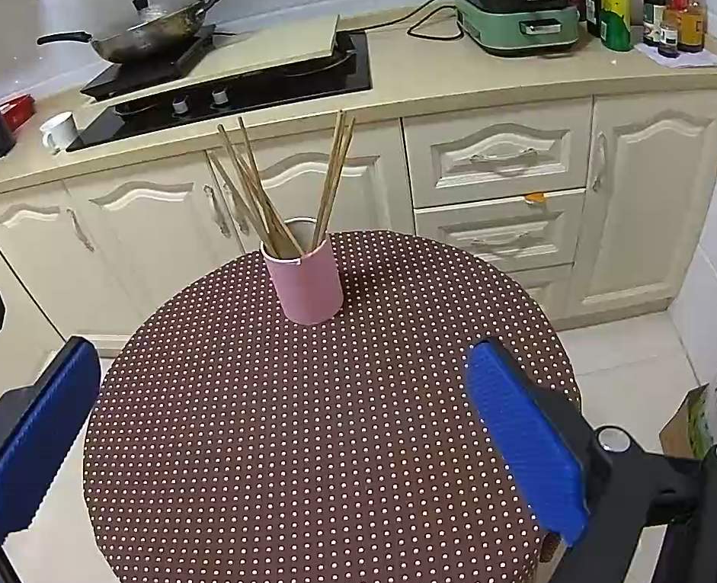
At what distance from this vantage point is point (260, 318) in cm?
60.2

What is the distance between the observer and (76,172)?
91.2 centimetres

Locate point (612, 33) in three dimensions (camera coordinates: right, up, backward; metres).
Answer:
(0.596, 0.531, -0.821)

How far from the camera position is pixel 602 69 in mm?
784

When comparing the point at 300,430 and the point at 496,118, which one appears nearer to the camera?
the point at 300,430

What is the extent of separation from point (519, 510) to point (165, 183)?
91.3 cm

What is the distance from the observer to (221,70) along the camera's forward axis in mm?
889

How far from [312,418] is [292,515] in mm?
111

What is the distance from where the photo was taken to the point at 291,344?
0.56m

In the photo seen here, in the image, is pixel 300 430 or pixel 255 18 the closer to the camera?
pixel 300 430

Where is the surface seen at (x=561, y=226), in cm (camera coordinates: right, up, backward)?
(48.0, 13.3, -102.2)

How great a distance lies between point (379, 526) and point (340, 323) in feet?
0.85

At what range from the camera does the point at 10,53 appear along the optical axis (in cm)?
117.6

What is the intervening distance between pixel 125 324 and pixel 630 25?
5.361 feet

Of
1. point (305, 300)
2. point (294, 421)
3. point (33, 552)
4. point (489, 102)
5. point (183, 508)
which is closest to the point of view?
point (183, 508)

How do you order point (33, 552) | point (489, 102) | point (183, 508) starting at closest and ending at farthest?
point (183, 508), point (489, 102), point (33, 552)

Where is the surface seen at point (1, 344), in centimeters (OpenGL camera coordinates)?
(-104.9, -21.0, -111.2)

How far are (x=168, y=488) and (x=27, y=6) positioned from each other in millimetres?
1580

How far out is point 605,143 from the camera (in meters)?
0.86

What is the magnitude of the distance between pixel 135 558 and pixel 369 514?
0.23 meters

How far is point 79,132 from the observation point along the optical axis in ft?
3.34

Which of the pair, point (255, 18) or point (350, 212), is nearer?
point (350, 212)

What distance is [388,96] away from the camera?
82.7 centimetres
